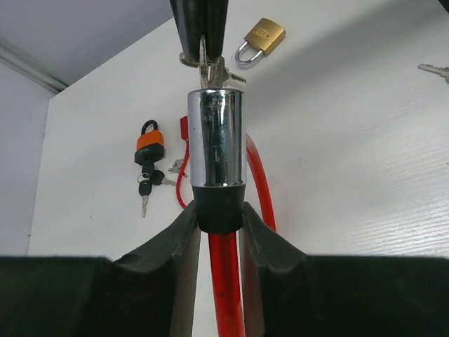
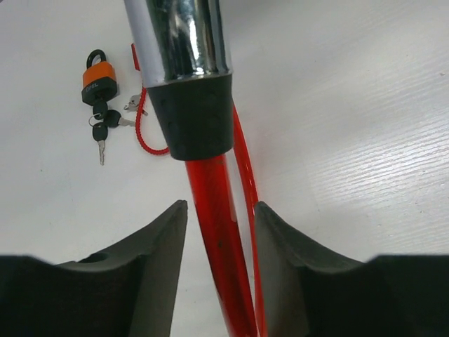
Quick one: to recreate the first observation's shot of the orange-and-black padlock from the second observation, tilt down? no
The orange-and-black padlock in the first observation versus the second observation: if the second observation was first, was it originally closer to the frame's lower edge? no
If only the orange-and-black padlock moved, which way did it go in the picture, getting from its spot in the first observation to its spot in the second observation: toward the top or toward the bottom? toward the top
